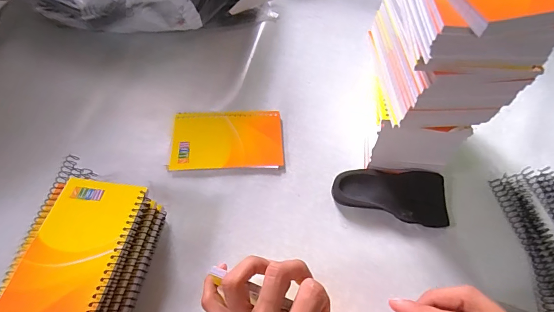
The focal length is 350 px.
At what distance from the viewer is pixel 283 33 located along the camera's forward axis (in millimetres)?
537

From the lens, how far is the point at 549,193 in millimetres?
377

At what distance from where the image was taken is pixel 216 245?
0.361 metres

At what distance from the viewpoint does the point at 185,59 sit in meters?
0.503

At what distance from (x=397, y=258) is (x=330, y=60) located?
11.38 inches

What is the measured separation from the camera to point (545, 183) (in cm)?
38.4

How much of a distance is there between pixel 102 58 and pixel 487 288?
1.796 ft

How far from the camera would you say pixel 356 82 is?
18.70 inches

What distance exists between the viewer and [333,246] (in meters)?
0.356

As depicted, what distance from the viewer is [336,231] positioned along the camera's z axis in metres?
0.366

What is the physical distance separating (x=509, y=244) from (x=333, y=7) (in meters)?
0.424

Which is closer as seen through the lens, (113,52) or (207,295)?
(207,295)

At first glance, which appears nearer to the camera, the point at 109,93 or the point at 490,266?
the point at 490,266

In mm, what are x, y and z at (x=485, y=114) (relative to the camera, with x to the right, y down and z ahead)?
(182, -36, 304)

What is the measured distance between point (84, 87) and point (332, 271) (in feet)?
1.296

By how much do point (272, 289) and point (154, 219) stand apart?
0.164 metres

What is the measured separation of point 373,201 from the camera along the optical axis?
0.371 m

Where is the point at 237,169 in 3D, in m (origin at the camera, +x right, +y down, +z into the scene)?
(-0.046, 0.016, 0.407)

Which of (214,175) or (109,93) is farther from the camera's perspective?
(109,93)

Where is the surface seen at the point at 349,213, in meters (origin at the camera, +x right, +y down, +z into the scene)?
(0.078, 0.062, 0.376)

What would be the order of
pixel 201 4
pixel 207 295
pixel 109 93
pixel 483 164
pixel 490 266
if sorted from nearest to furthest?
pixel 207 295 → pixel 490 266 → pixel 483 164 → pixel 109 93 → pixel 201 4

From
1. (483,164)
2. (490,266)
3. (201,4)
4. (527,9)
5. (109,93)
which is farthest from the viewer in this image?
(201,4)

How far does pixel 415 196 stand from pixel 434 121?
0.298 feet
